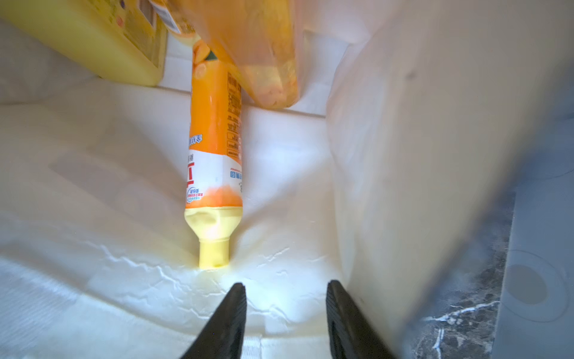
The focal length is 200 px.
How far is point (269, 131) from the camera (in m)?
0.243
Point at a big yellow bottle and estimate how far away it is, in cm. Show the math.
Location: (214, 201)
Edges: (189, 153), (241, 156)
Size in pixels = √((241 − 189)² + (156 − 153)²) = 52 px
True size ≈ 4.9 cm
Depth = focal length × true size / size in pixels = 200 × 4.9 / 52 = 18.8 cm
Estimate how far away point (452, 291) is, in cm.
30.1
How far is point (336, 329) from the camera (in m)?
0.086
